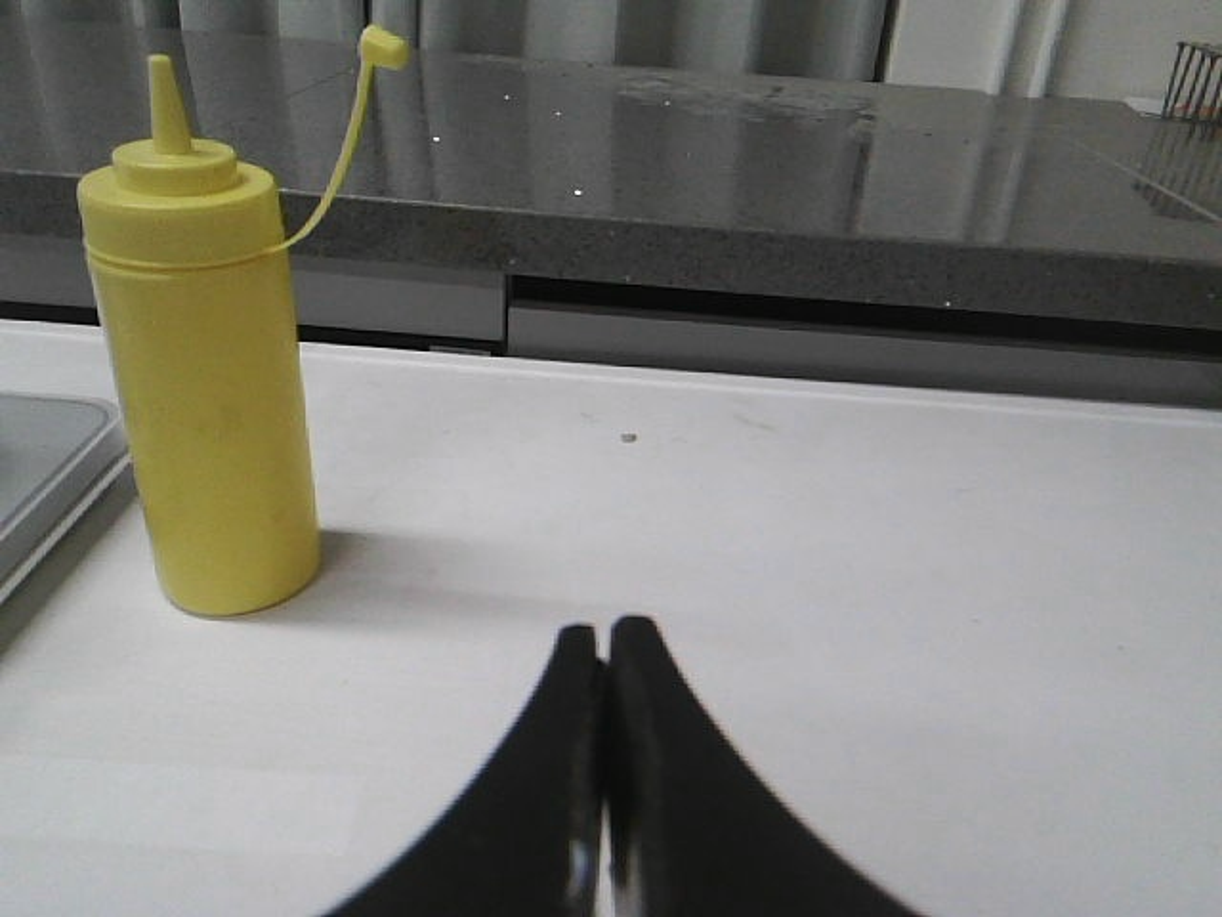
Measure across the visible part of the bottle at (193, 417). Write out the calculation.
True size: about 17.3 cm
Endpoints: (174, 603), (223, 143)
Size in the image = sqrt((223 - 174)^2 + (603 - 143)^2) = 463 px
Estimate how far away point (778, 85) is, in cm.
100.9
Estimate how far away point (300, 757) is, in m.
0.314
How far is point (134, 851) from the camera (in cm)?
28.1
